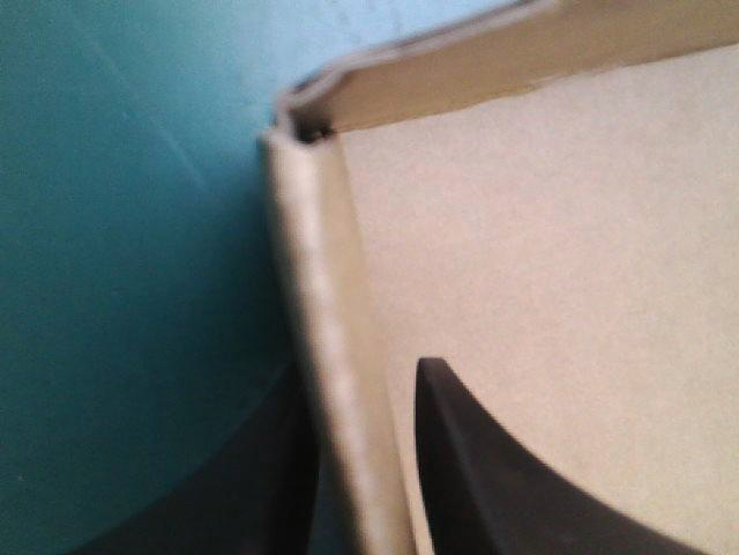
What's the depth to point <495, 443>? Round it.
8 centimetres.

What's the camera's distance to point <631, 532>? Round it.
6 centimetres.

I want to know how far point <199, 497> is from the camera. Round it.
7 centimetres.

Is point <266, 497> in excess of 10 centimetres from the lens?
No.

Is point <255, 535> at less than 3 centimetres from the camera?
No.

